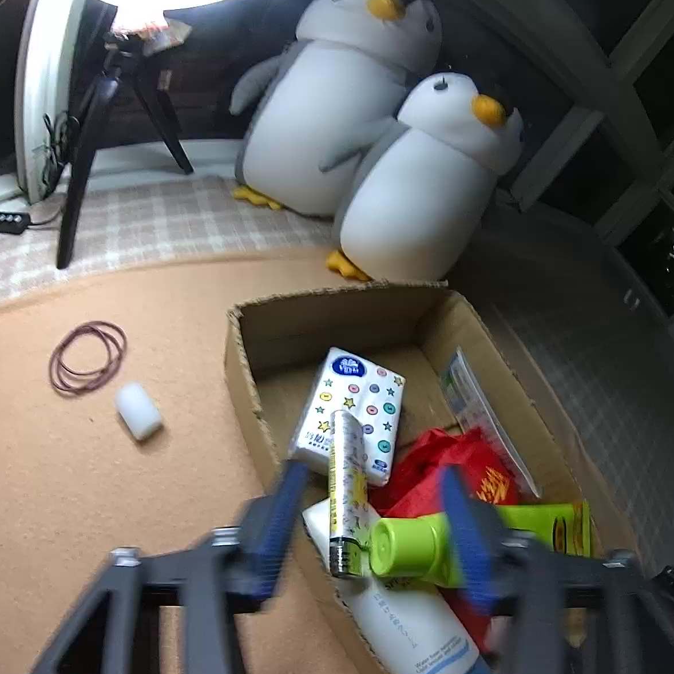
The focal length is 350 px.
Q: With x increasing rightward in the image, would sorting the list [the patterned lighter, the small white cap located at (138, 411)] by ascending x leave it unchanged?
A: no
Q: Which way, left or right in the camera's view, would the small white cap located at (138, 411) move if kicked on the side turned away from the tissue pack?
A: right
